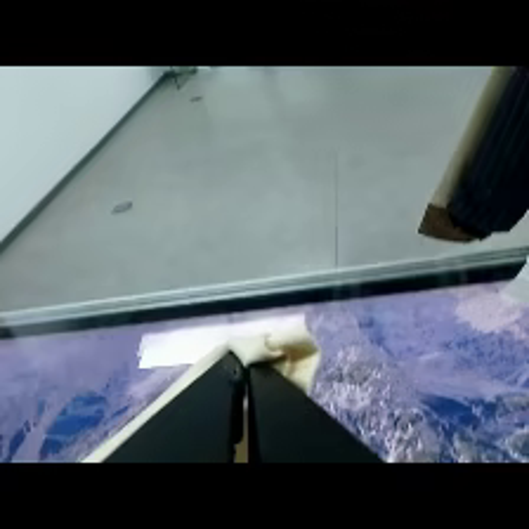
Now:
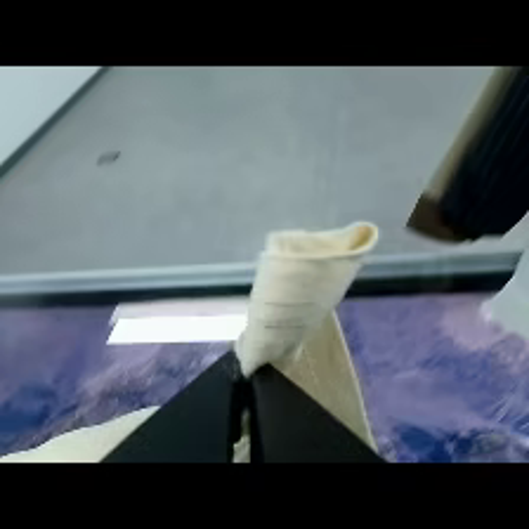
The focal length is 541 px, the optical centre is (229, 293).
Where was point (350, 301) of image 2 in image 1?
[370, 299]
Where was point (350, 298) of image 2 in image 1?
[370, 297]
